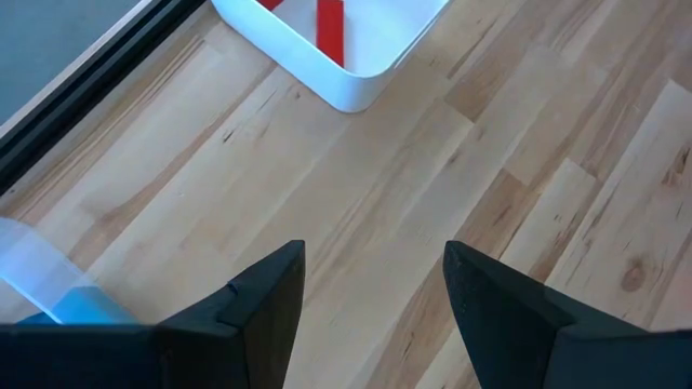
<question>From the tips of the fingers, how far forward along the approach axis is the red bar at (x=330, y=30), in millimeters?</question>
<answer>253 mm</answer>
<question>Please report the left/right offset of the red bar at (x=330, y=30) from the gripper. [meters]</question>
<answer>left: 0.028 m</answer>
